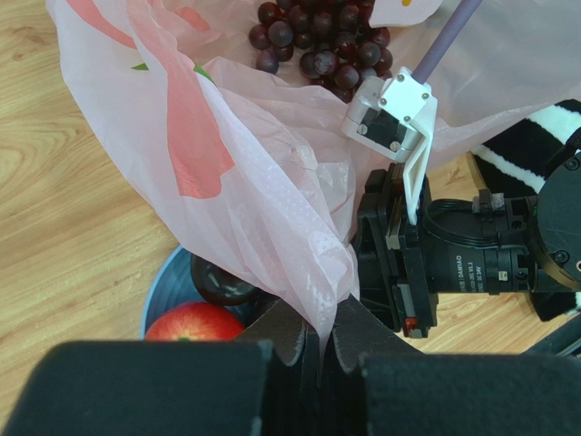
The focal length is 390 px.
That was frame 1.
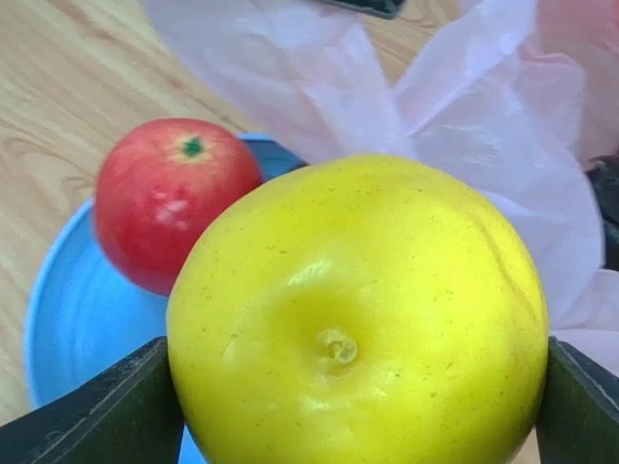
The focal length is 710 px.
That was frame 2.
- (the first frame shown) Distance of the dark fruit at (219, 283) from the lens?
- Close to 295 millimetres.
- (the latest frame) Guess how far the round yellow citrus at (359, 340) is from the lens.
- That's 112 millimetres.
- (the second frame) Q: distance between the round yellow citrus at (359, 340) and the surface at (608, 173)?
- I get 262 millimetres.
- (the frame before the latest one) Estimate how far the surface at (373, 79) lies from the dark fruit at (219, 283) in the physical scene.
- Looks like 180 millimetres.
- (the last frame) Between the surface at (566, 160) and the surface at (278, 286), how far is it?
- Somewhere around 151 millimetres.
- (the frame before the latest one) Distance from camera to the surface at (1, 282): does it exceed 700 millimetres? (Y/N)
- N
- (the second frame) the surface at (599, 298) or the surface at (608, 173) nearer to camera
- The surface at (599, 298), I think.
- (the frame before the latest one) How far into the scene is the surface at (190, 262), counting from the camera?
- Depth: 315 millimetres.
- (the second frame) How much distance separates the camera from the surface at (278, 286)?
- Around 115 millimetres.
